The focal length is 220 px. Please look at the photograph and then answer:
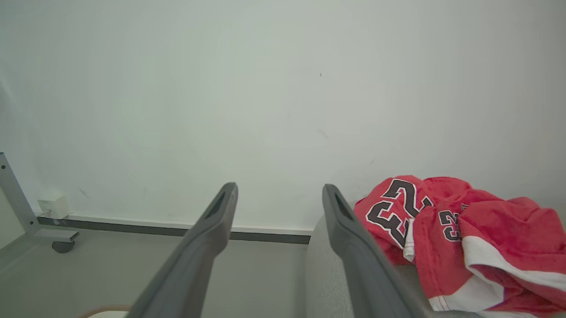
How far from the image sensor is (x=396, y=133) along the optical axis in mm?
624

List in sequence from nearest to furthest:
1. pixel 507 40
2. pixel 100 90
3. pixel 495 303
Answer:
pixel 495 303 → pixel 507 40 → pixel 100 90

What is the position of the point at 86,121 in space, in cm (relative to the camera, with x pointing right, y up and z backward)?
(-64.7, 18.3, -69.0)

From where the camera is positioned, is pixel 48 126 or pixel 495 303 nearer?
pixel 495 303

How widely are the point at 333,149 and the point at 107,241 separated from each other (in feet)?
3.03

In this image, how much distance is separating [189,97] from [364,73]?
0.50m

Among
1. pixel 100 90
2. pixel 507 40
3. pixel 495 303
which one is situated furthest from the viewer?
pixel 100 90

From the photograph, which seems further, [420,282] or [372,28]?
[372,28]

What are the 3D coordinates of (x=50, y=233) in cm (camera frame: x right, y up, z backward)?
(-84.2, -20.9, -74.2)

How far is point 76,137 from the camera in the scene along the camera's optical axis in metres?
0.72

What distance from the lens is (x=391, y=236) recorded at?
0.28m

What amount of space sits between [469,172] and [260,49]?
722 millimetres

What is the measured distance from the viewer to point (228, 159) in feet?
2.31

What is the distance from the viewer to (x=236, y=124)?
656 millimetres

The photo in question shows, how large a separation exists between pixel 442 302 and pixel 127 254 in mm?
928

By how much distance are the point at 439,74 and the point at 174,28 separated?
0.71 m

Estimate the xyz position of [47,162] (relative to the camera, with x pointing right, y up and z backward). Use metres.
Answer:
(-0.879, 0.051, -0.771)

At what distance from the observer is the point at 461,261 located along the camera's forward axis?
0.735ft

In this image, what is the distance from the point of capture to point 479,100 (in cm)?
56.5

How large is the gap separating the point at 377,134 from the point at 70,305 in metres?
1.02

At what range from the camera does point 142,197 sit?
79.8cm

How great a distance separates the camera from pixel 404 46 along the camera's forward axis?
20.96 inches
